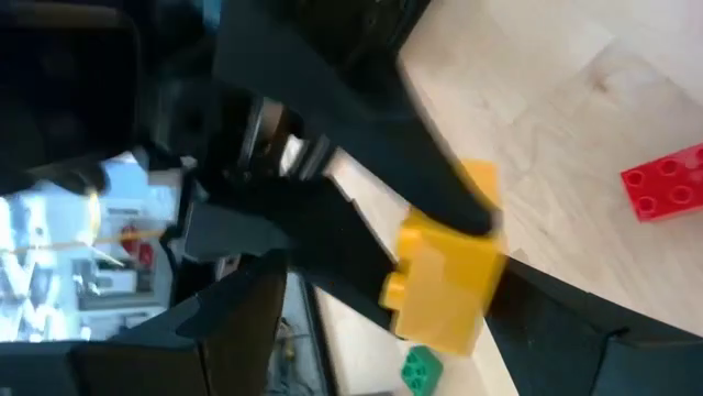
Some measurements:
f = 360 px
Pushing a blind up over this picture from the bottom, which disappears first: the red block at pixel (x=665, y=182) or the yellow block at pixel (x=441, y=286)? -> the yellow block
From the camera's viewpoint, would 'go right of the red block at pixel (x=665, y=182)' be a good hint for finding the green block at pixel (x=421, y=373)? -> no
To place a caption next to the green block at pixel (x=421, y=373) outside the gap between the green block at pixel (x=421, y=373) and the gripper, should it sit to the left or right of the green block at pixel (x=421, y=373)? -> right
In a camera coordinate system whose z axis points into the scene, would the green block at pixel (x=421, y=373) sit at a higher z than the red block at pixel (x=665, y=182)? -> yes
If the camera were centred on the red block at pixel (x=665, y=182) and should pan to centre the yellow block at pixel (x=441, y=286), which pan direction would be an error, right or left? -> right
